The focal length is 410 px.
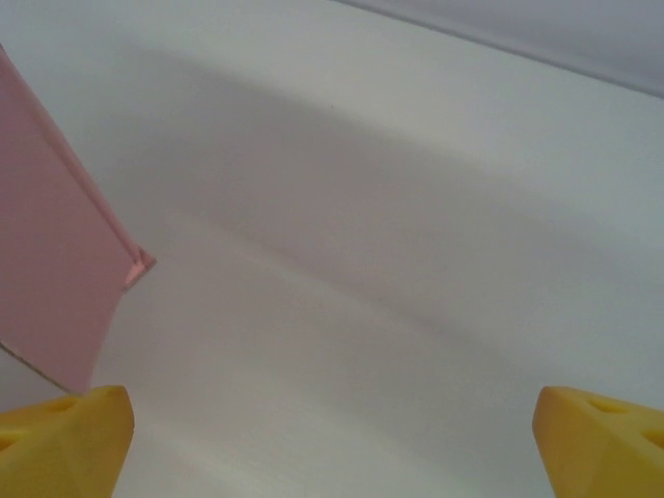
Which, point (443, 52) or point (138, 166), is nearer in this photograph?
point (138, 166)

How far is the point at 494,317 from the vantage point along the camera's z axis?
28.5 cm

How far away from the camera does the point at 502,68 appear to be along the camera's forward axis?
1.400 ft

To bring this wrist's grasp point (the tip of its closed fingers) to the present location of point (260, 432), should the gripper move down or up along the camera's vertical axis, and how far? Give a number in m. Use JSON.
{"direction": "down", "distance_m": 0.075}

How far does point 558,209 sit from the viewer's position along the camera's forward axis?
334mm

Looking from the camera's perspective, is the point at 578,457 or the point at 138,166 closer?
the point at 578,457

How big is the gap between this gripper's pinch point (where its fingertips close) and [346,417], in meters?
0.170

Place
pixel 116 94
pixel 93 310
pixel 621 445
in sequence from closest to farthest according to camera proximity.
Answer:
pixel 621 445
pixel 93 310
pixel 116 94

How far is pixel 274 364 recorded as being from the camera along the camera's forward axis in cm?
26.5

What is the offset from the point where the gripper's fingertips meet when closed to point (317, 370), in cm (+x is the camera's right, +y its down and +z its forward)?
(-1.1, 4.4, 17.0)

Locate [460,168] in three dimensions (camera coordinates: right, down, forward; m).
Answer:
(0.111, -0.070, 0.356)

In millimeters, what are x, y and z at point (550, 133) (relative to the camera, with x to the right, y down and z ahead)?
(204, -109, 379)

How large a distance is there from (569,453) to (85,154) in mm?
406

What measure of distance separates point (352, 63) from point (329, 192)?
0.572 ft

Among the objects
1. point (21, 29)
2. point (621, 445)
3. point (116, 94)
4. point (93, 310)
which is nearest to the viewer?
point (621, 445)

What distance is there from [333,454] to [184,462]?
3.42 inches

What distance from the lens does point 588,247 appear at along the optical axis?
0.315m

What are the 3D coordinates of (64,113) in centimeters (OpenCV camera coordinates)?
(-25.7, -12.9, 38.4)

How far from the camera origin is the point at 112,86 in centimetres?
40.4

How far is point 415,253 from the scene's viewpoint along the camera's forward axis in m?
0.311

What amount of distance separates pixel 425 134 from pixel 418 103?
43 mm

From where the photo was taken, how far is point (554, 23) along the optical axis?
0.441 metres

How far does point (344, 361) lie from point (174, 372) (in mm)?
111

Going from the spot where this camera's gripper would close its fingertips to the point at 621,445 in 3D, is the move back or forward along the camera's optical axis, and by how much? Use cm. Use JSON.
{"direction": "back", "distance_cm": 2.6}

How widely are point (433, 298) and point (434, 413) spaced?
3.10 inches

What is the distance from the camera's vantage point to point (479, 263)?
30.7 centimetres

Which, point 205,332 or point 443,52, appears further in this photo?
point 443,52
